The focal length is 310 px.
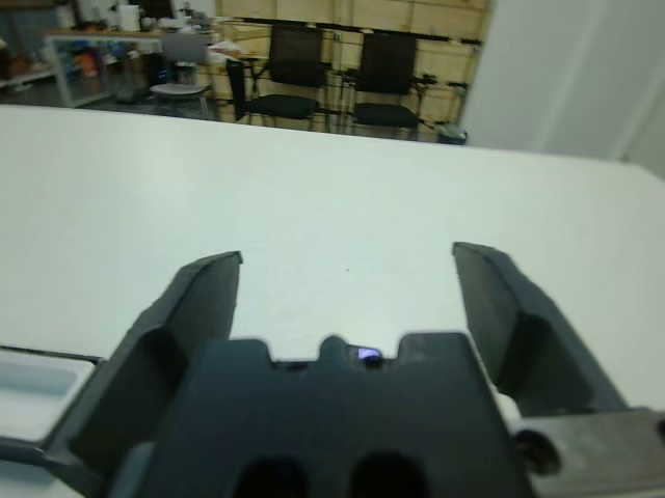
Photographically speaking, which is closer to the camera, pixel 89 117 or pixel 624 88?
pixel 89 117

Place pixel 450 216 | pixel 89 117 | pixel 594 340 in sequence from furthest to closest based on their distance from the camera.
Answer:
pixel 89 117 > pixel 450 216 > pixel 594 340

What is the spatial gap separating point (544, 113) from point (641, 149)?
62.1cm

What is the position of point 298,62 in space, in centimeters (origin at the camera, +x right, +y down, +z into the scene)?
(-32.9, -151.4, 228.5)

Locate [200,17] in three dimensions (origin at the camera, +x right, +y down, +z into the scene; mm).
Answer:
(-1284, -2240, 2724)

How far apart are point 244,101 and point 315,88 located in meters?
0.638

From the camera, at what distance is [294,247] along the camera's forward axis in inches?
11.43

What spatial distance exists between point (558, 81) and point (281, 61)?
186.2cm

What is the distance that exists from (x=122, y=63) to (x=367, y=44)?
8.154ft

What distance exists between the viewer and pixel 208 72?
7.850ft

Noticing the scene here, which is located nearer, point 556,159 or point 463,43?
point 556,159

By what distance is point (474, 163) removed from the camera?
0.508 meters

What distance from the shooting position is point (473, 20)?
86.97 inches

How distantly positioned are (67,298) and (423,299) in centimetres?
26.7

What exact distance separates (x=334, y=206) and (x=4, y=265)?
297mm

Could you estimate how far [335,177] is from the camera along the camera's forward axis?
1.386 ft

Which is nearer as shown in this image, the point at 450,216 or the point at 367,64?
the point at 450,216

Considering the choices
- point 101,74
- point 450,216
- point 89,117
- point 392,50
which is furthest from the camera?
point 101,74

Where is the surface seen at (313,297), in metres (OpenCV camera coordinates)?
(-0.023, 0.024, 0.241)

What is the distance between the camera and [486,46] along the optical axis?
216.1 centimetres

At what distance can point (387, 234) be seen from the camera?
32.0 centimetres

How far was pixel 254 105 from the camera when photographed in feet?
6.831

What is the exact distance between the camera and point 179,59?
91.66 inches
